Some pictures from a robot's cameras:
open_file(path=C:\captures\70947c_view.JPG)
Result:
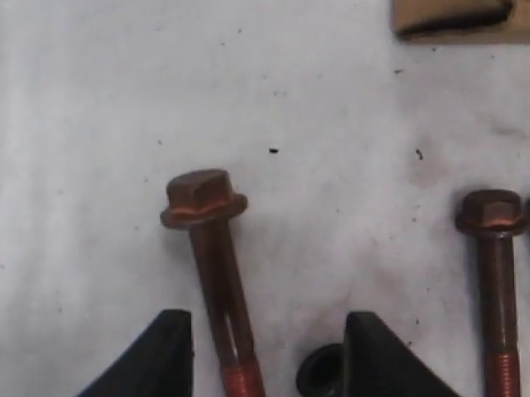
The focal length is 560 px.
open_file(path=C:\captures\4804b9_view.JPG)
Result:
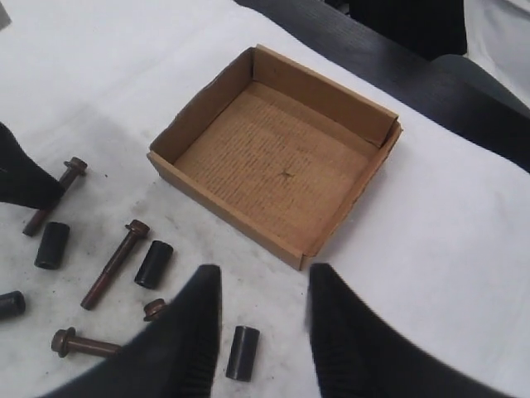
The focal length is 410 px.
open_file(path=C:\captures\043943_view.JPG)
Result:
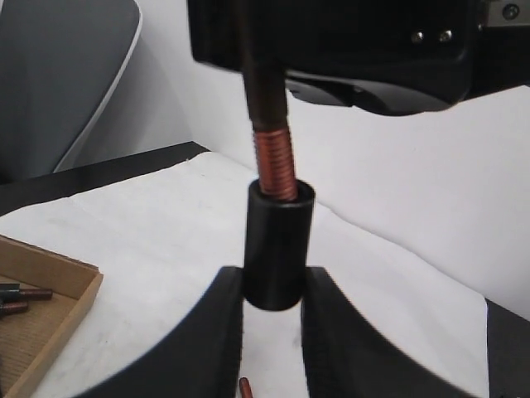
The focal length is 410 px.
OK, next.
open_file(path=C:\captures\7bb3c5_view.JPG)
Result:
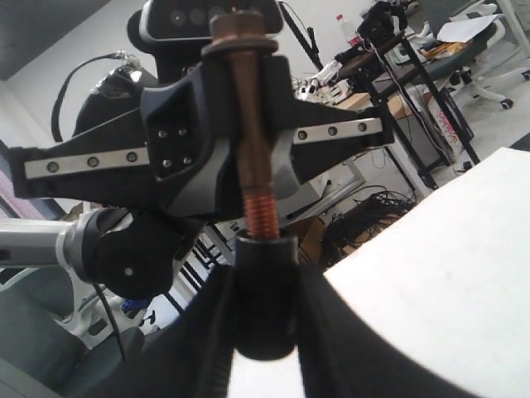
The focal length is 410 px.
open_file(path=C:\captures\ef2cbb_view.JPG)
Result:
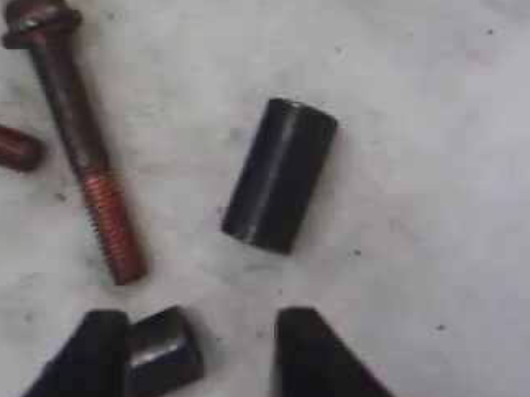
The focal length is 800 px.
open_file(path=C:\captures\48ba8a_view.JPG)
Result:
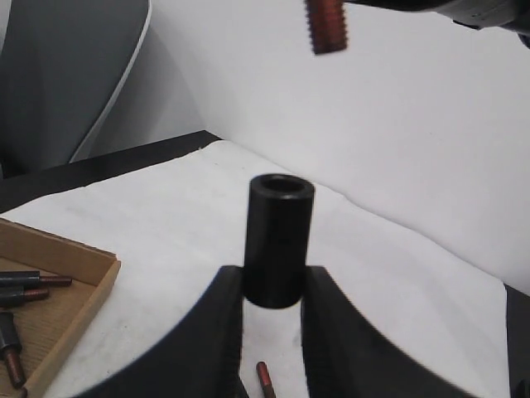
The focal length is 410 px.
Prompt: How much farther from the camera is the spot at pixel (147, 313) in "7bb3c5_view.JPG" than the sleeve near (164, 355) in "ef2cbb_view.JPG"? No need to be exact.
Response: 256 cm

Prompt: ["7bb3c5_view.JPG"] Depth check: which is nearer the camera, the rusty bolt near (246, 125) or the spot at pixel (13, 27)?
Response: the rusty bolt near (246, 125)

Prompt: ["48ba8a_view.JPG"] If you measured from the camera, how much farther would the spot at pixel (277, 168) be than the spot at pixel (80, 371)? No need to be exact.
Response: approximately 50 cm

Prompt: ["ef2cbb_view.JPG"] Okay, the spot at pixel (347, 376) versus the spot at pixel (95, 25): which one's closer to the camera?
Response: the spot at pixel (347, 376)

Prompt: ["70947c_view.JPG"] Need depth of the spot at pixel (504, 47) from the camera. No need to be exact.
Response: approximately 17 cm

